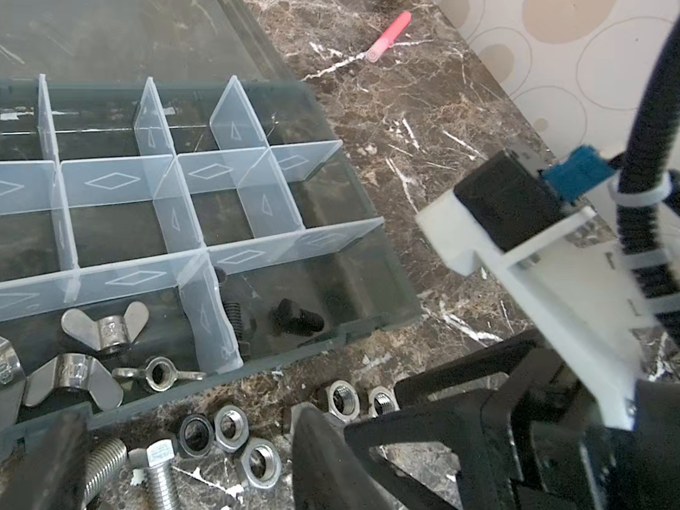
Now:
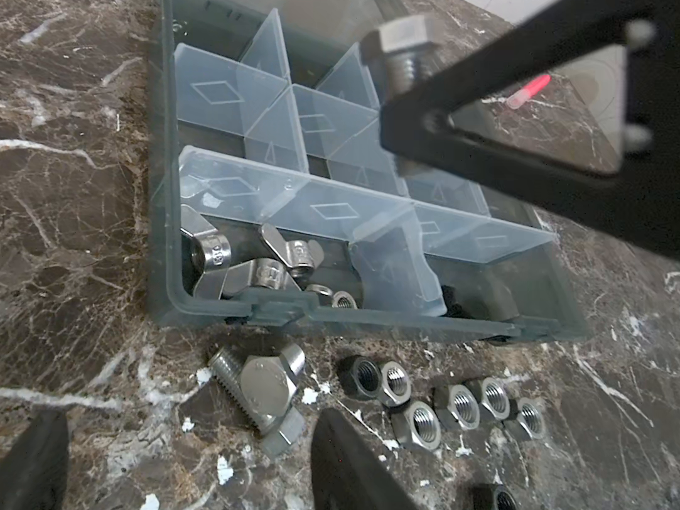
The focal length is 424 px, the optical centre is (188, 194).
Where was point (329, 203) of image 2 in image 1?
[122, 276]
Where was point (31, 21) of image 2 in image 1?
out of view
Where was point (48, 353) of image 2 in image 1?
out of view
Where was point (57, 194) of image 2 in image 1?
out of view
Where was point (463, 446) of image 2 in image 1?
hidden
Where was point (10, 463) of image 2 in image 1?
on the gripper
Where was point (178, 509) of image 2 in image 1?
out of view
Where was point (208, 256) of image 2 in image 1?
out of view
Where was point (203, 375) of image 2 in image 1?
hidden
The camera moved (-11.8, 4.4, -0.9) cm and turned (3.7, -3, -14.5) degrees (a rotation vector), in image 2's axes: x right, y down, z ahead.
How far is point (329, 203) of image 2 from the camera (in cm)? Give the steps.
Match in image 1: (122, 276)
Lens distortion: small
Corrected for the turn = (122, 276) rotated by (-3.7, 3, 14.5) degrees = (122, 287)
Disparity in x = 122 - 329 = -207 px
Pixels from centre = 122 - 188 = -66 px
Depth = (focal length * move right - pixels from centre * move ahead) / disparity = (424 * (-11.8) - (-66) * (-0.9)) / (-207) = (-5003.2 - 59.4) / (-207) = -5062.6 / (-207) = 24.5 cm
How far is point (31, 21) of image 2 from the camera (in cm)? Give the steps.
Match in image 1: out of view, so can't triangulate
Depth ≈ 27.2 cm
